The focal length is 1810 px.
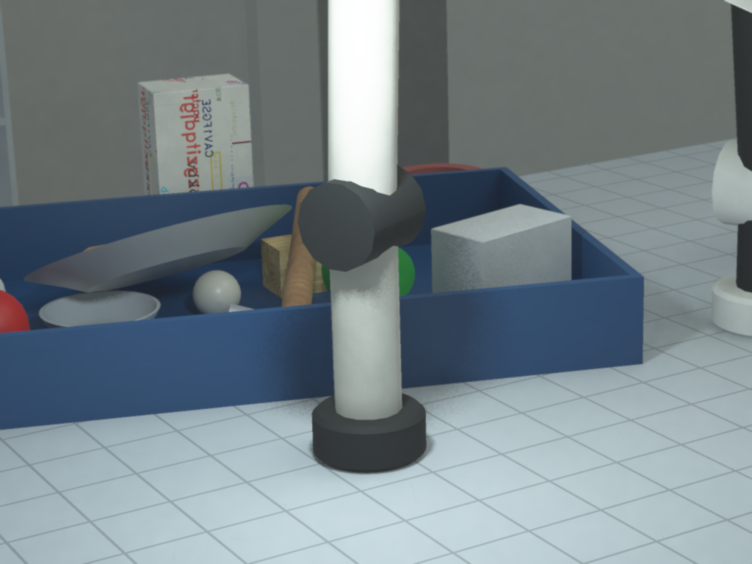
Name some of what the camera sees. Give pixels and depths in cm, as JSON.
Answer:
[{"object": "ball", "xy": [216, 292], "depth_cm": 160.4}]

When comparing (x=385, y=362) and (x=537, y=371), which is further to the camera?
(x=537, y=371)

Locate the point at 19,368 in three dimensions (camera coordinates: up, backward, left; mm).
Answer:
(-66, -1379, 271)

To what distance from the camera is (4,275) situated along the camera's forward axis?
1.75 metres

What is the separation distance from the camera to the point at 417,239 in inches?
72.23

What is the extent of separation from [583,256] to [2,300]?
50.0 cm

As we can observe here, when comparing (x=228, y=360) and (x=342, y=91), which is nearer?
(x=342, y=91)

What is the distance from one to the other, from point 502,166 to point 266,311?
3.05m

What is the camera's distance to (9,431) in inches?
54.57

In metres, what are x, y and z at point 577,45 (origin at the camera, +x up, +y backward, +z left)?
(0.564, -4.322, -0.480)

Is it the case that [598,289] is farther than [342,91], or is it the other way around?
[598,289]

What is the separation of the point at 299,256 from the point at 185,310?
129 millimetres

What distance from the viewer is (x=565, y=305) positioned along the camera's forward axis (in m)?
1.46

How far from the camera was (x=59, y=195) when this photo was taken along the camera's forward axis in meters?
4.51

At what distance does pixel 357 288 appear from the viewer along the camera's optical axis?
4.148ft

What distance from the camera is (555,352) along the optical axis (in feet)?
4.82

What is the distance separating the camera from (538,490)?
49.26 inches

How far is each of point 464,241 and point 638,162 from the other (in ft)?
2.33
